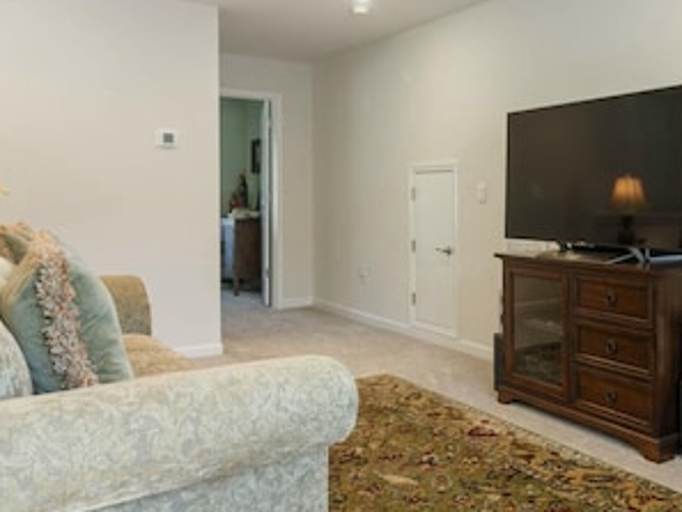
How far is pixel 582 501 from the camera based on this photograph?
2.53 m

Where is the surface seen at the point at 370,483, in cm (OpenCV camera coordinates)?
(13, 90, 287)

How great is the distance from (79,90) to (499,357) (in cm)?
319

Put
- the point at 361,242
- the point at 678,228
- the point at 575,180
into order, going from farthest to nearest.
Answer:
1. the point at 361,242
2. the point at 575,180
3. the point at 678,228

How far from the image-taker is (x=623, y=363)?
3.07 metres

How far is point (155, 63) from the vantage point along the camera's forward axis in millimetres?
5224

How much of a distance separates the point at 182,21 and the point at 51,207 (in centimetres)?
152

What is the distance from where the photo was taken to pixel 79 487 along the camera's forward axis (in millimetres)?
1450

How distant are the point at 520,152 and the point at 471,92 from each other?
1214 millimetres

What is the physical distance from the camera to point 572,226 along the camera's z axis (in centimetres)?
352

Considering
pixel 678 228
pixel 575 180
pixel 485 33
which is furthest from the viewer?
pixel 485 33

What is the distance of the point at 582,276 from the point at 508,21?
2.11 meters

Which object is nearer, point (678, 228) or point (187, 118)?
point (678, 228)

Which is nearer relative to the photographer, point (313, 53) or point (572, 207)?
point (572, 207)

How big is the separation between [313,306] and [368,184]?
5.33ft

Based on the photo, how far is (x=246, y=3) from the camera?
17.0ft

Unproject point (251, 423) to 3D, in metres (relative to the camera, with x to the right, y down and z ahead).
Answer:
(-0.18, 0.35, 1.58)

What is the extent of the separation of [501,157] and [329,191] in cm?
264

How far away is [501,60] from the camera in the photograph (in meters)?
4.68

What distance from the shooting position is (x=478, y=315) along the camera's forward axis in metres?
5.05

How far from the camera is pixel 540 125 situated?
12.3 ft

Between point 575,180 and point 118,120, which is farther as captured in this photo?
point 118,120

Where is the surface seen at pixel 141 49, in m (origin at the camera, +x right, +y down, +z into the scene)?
(-1.28, -1.39, 5.18)
